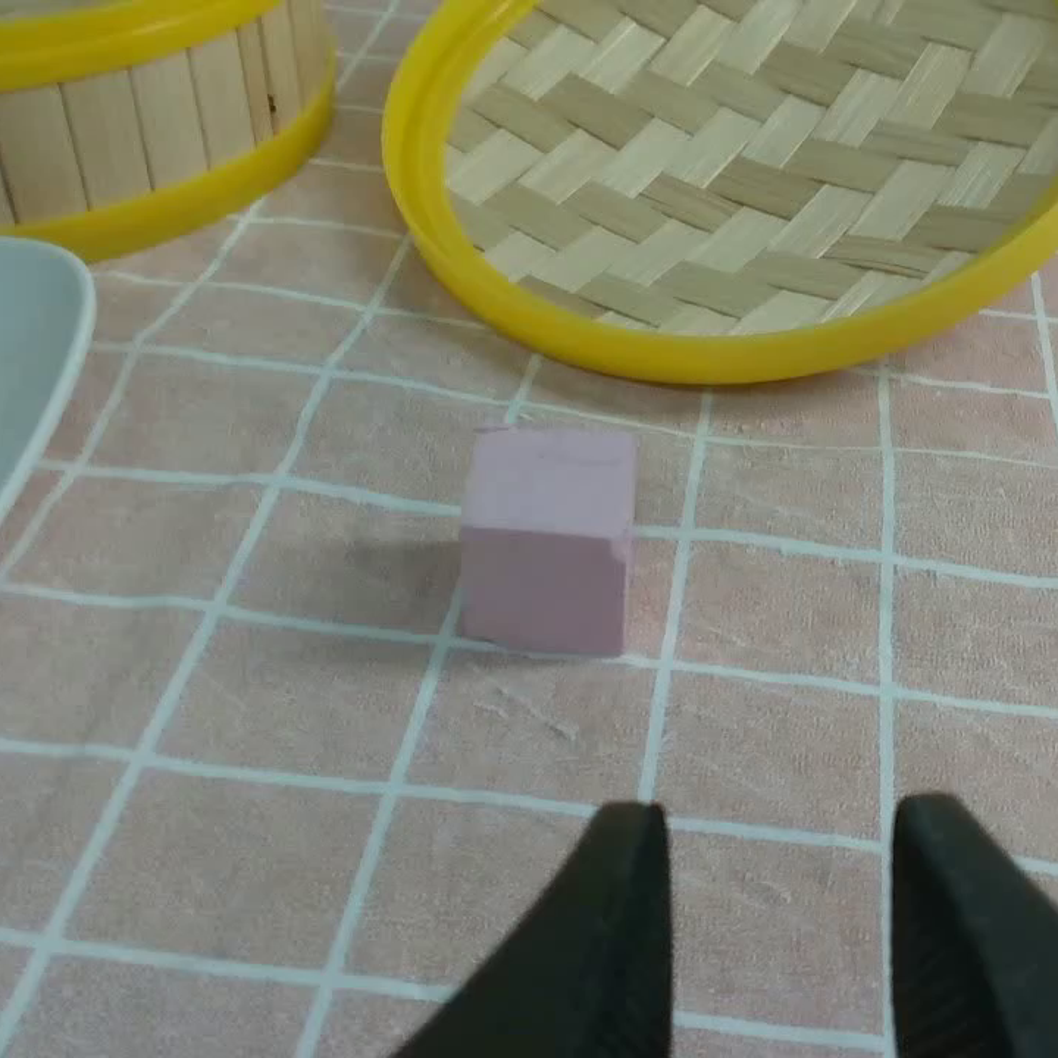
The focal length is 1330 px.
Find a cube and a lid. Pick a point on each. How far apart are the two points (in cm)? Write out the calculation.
Cube: pixel (547, 537), depth ≈ 26.2 cm
Lid: pixel (754, 178), depth ≈ 41.1 cm
Gap in the image plane ≈ 12.1 cm
Depth gap = 41.1 − 26.2 = 14.9 cm
Distance = √(gap in the image plane² + depth gap²) = √(12.1² + 14.9²) = 19.2 cm
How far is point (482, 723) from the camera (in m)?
0.269
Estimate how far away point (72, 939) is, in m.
0.228
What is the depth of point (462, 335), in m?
0.366
